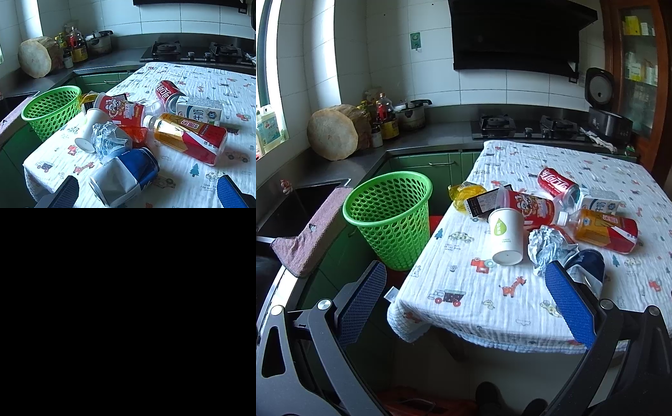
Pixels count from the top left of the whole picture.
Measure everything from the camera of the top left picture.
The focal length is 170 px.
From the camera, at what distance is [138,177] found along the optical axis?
0.243m

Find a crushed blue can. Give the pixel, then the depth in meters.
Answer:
[128, 176], 0.245 meters

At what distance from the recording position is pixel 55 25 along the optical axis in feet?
4.077

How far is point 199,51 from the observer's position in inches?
45.20

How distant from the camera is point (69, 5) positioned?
135.9 centimetres

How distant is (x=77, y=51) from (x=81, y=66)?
144mm

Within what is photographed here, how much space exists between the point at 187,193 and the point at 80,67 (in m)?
1.088

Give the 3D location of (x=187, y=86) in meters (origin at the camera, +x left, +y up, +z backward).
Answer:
(-0.213, 0.068, -0.595)

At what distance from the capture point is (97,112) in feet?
1.283

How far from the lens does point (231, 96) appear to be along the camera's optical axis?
50.0 cm

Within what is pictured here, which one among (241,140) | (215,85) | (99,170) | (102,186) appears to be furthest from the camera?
(215,85)

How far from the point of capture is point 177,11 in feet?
3.948

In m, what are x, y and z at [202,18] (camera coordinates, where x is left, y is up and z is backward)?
(-0.577, 0.714, -1.174)

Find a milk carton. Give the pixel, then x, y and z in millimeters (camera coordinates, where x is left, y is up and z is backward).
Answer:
[200,110], at (-161, -12, -359)

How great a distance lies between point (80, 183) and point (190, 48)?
1.242m

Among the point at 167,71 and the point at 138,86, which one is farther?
the point at 167,71

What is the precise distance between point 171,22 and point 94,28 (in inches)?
26.24

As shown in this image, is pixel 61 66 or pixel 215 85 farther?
pixel 61 66

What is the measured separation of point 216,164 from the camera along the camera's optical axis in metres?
0.283

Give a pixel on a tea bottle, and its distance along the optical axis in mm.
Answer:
[191, 137], 284 mm
